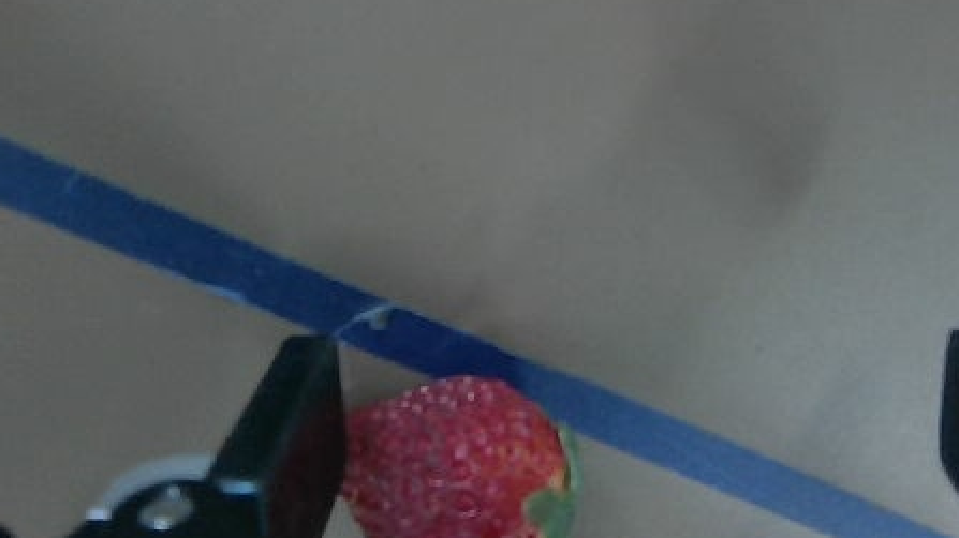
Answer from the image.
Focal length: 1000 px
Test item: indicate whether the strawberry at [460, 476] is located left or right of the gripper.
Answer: Left
